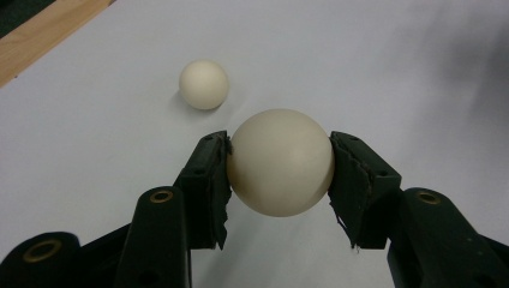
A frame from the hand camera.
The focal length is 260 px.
the white ball located at column 204, row 85 aperture needed - 0.038 m.
the white ball located at column 204, row 85 z distance from camera - 0.198 m.
